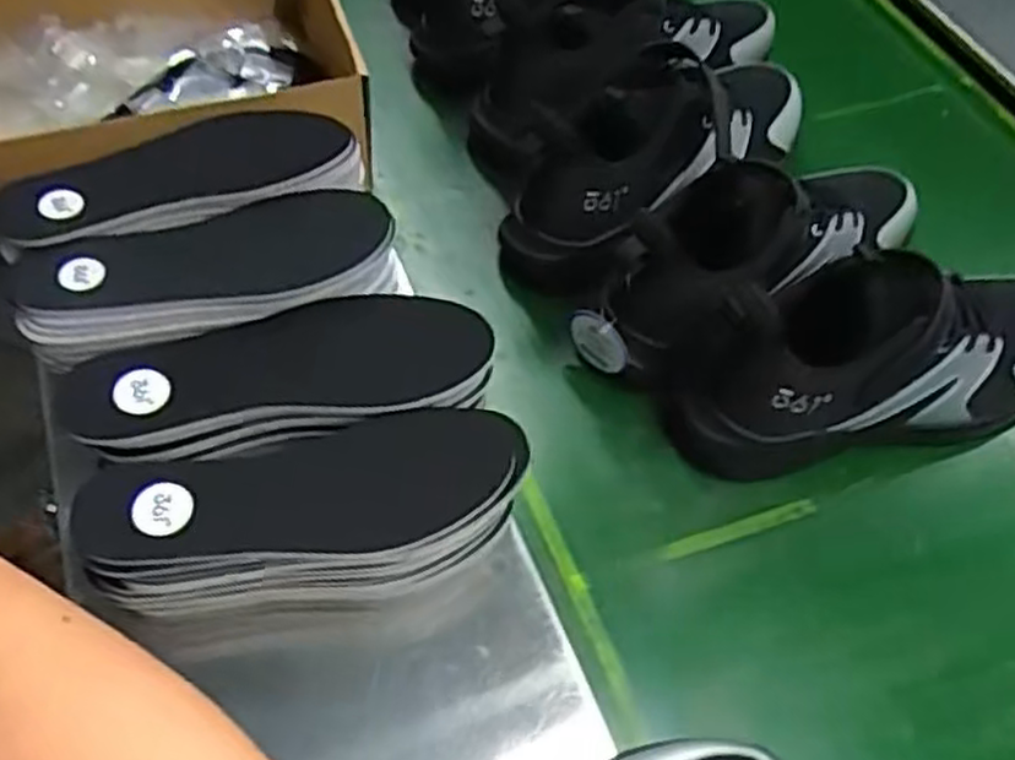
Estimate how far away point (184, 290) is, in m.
0.496
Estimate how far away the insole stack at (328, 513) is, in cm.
48.4
